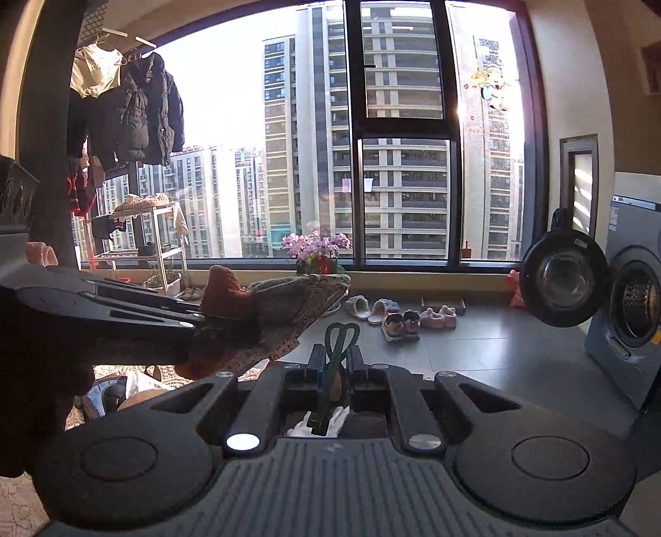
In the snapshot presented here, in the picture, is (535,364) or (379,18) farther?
(379,18)

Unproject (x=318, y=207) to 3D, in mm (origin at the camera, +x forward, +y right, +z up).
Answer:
(2138, -108, 503)

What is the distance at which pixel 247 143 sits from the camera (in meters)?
2.064

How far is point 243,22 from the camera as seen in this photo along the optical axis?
66.80 inches

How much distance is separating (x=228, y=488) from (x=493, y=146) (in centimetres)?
223.6

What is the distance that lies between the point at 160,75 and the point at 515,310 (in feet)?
8.969

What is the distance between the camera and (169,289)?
6.791 feet

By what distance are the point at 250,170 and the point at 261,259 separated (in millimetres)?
676

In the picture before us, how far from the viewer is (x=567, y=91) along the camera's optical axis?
1176 millimetres

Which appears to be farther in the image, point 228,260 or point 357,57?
point 228,260

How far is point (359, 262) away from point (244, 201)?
985 mm

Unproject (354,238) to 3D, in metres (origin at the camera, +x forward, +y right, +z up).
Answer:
(2.097, 0.140, 0.276)

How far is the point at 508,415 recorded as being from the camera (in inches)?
2.36

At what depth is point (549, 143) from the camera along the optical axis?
1.549 metres

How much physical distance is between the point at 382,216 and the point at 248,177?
1.028m

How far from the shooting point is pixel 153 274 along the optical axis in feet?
7.456

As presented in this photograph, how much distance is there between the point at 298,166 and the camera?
207.4cm

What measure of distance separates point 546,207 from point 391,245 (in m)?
1.147

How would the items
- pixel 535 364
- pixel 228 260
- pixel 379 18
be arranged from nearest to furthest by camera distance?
pixel 535 364
pixel 379 18
pixel 228 260

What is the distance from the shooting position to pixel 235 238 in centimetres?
233.4

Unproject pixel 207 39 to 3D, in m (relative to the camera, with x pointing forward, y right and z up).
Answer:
(1.760, -1.008, 1.915)

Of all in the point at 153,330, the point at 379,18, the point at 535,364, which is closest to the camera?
the point at 153,330

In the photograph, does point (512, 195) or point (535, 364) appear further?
point (512, 195)
